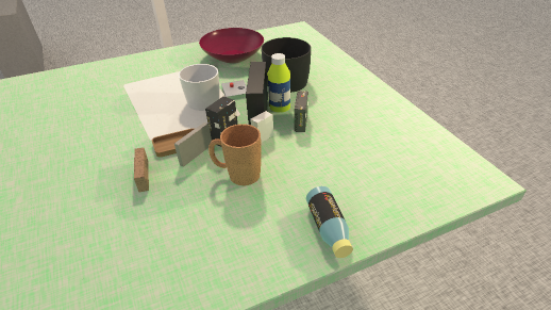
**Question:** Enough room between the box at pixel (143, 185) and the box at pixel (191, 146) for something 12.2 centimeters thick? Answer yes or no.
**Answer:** No

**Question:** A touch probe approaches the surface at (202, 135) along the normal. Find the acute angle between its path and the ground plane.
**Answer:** About 1°

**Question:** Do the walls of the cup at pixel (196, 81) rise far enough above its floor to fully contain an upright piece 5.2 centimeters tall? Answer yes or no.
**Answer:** Yes

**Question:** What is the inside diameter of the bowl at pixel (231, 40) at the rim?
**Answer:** About 17.9 centimeters

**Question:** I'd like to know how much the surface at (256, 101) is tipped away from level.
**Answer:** About 90°

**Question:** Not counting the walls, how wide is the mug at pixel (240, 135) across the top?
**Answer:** About 6.7 centimeters

